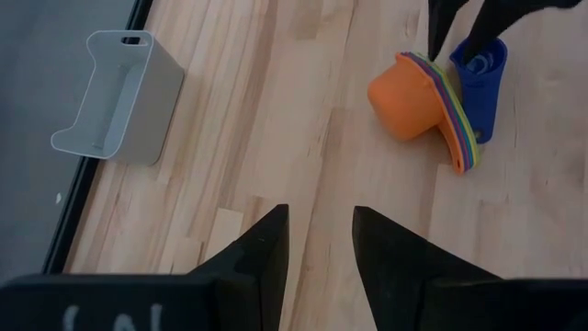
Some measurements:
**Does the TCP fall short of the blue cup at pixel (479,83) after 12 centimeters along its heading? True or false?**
true

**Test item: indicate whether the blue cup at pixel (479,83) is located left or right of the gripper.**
right

